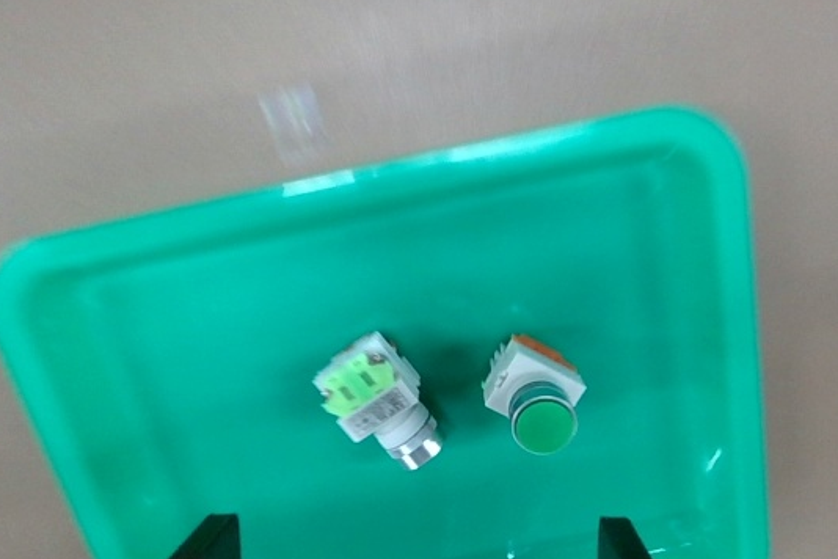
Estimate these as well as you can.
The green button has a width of 1.1 inches.
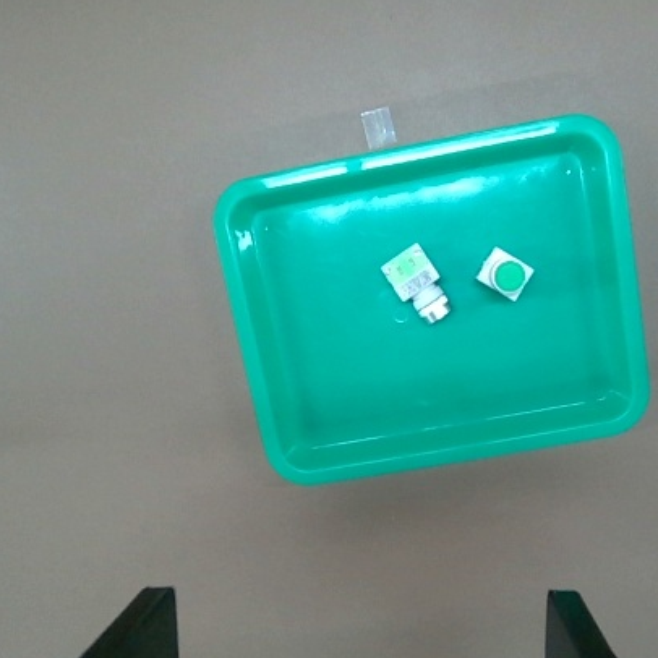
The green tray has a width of 12.9 inches.
